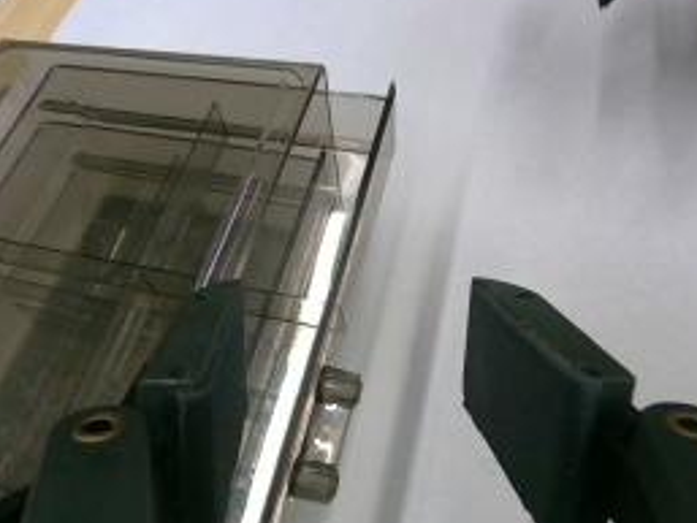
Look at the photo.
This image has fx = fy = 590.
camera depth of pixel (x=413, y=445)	23 centimetres
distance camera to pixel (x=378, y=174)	19 centimetres
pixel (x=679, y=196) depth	29 centimetres
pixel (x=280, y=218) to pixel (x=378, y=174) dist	4 centimetres
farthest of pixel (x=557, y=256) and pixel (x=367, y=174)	pixel (x=557, y=256)
